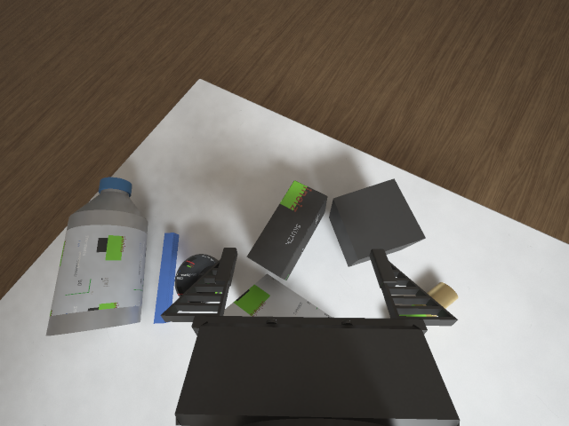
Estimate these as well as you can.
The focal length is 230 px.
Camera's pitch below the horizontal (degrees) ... 70
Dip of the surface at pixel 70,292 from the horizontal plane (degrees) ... 4
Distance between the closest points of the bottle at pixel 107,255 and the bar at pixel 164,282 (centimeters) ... 1.2
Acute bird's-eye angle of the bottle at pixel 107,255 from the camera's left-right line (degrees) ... 83
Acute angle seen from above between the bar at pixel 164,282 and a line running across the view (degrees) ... 87
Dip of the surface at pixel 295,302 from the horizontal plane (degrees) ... 60
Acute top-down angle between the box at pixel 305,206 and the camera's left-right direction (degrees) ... 59
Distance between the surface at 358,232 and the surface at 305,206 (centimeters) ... 5.2
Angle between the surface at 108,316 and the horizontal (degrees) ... 53
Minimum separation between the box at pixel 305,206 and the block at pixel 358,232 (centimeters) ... 0.6
